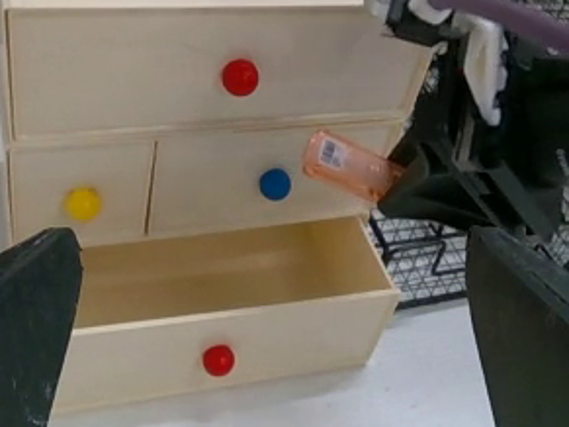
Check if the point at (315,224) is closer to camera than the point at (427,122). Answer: Nope
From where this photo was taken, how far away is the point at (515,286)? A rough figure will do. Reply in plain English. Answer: 12 centimeters, roughly.
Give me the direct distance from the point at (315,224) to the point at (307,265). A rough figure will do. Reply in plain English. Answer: Just about 3 centimeters.
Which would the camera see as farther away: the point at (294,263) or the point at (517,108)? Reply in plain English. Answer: The point at (294,263) lies farther out.
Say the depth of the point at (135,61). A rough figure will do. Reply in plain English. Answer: Maybe 37 centimeters.
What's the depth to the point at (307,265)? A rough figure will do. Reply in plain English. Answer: Maybe 58 centimeters.
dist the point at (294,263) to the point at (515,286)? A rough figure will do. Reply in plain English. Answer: Around 46 centimeters.
